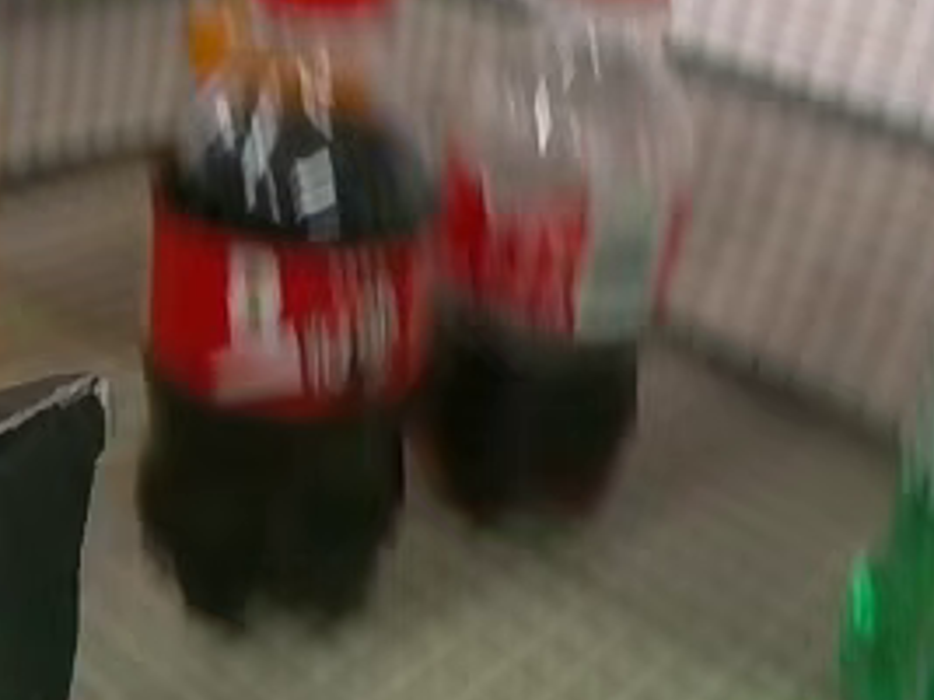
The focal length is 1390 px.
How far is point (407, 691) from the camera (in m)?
0.31
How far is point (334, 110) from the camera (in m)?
0.27
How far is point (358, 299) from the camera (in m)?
0.27
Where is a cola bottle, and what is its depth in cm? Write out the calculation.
Position in the image: (295, 197)
Opposite edges: (151, 255), (430, 268)
Span in the image = √((430 − 151)² + (268 − 255)²) = 279 px
Physical span ≈ 5.6 cm
Distance = focal length × physical span / span in the image = 1390 × 5.6 / 279 = 27.9 cm
